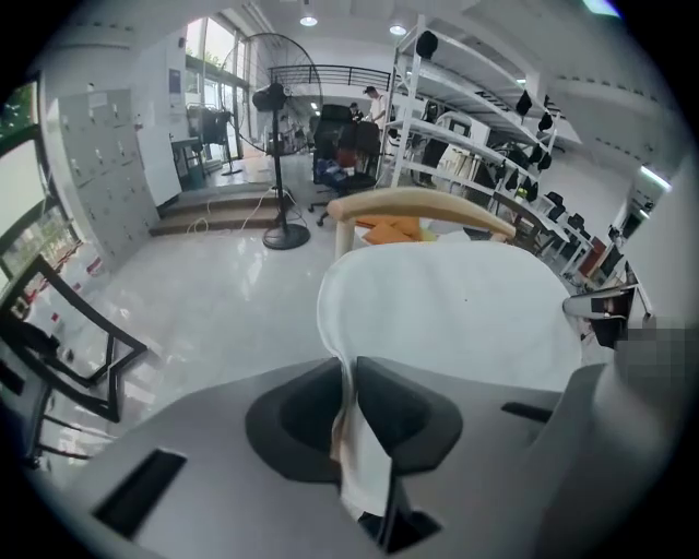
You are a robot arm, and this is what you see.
Query: Does the spot at pixel 317,277 appear closer to the camera than the spot at pixel 320,126 in this picture?
Result: Yep.
Query: What's the z-distance of the spot at pixel 248,341 from the camera? Reply in plain English.
Result: The spot at pixel 248,341 sits 72.7 cm from the camera.
Query: Judging from the image, how far is the spot at pixel 248,341 from the spot at pixel 236,354? Reply in plain English.
Result: The direct distance between the spot at pixel 248,341 and the spot at pixel 236,354 works out to 8.8 cm.
Query: Please tell me the depth of the spot at pixel 239,240 as seen from the camera. Reply in plain English.
Result: The camera sees the spot at pixel 239,240 at a depth of 133.7 cm.
Query: Seen from the camera, which is farther off, the spot at pixel 253,139 or the spot at pixel 378,238? Reply in plain English.
Result: Seen from the camera, of the spot at pixel 253,139 and the spot at pixel 378,238 the further one is the spot at pixel 253,139.
Query: depth of the spot at pixel 236,354
Reply in plain English.
Result: Relative to the camera, the spot at pixel 236,354 sits at a depth of 66.8 cm.
